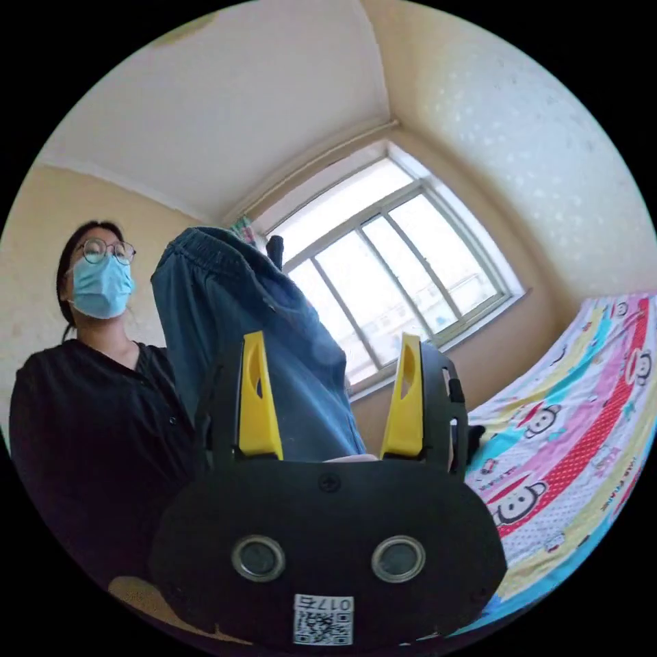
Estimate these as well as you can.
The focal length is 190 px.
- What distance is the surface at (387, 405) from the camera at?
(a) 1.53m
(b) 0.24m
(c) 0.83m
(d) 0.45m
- a
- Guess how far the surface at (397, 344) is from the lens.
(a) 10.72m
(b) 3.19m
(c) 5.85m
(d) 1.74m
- d
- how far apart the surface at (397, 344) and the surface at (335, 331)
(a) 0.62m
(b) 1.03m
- a
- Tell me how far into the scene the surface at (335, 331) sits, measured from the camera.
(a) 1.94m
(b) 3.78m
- a
